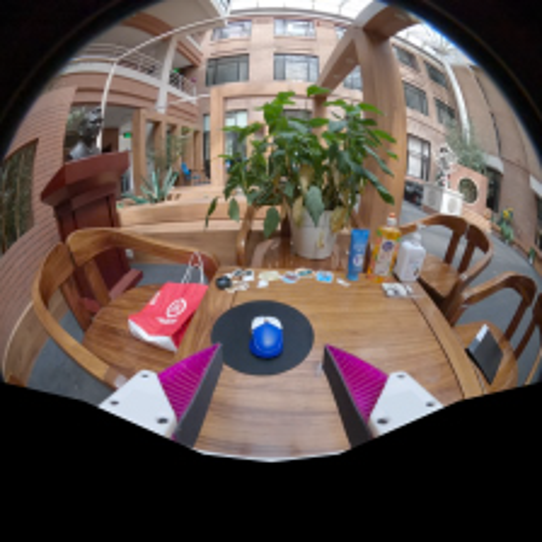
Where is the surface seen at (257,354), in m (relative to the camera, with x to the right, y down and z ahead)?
(-0.025, 0.155, 0.368)

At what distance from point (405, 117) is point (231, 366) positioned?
1.966 meters

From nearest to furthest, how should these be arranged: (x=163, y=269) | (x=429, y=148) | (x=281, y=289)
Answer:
(x=281, y=289), (x=163, y=269), (x=429, y=148)

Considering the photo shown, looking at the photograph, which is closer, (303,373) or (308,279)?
(303,373)

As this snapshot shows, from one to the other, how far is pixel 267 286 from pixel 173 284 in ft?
1.412

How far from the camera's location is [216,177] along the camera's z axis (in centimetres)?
423.6

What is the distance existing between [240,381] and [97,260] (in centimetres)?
142.4

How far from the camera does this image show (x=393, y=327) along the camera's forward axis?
43.4cm

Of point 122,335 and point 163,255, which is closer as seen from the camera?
point 122,335

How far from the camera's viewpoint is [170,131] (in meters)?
5.125

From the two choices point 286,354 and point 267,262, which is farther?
point 267,262

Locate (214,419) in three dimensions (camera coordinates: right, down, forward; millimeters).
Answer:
(-89, 233, 259)

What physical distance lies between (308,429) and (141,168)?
575.2cm

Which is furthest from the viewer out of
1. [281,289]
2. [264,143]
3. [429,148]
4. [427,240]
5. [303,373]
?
[429,148]

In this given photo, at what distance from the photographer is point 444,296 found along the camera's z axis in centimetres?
77.1

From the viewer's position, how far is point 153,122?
4119 millimetres

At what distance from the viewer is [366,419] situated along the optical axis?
2.60 inches

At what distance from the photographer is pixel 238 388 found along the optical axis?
0.317 meters

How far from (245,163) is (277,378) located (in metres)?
1.051

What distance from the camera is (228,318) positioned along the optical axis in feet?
1.540

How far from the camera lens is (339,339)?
0.414 meters

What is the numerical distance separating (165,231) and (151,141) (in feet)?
16.362

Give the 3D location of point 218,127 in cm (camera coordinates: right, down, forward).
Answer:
(-112.6, -307.9, 368.2)
